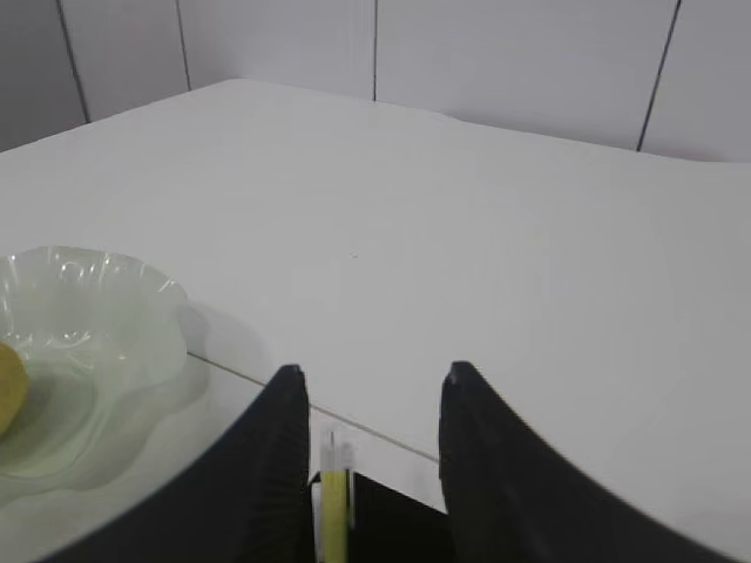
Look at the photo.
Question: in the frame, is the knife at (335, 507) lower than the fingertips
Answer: Yes.

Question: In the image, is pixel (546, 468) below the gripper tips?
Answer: Yes.

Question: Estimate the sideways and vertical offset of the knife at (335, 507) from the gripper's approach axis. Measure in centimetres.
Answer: Move 1 cm left and 8 cm down.

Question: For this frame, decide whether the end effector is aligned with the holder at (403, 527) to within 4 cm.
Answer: No.

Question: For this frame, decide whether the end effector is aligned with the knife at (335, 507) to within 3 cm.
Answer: No.

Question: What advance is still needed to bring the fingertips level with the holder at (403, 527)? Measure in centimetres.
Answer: The holder at (403, 527) is 4 cm ahead.

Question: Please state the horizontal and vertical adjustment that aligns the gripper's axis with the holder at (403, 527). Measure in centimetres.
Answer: Shift 1 cm right and 9 cm down.

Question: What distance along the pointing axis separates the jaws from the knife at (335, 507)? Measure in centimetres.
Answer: Approx. 4 cm.

